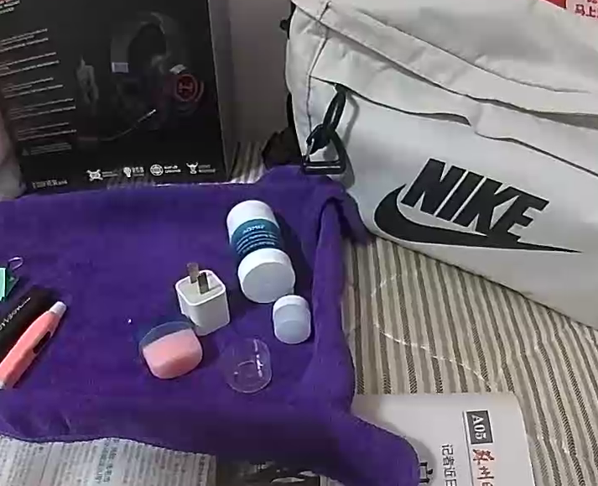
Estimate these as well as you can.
<question>The spot at pixel 392,479 and the spot at pixel 351,263: which is further from the camera?</question>
<answer>spot at pixel 351,263</answer>
<question>If you measured from the camera, would the spot at pixel 214,33 or the grey Nike bag seen at 541,143 be closer?</question>
<answer>grey Nike bag seen at 541,143</answer>
<question>I'd like the distance from the camera to the spot at pixel 78,180. (in centimeters) Number only.</question>
<answer>47.5</answer>
<question>Taking the spot at pixel 533,463 as the closer one, how much farther is the spot at pixel 541,260? (in centimeters) Number only.</question>
<answer>7.2</answer>
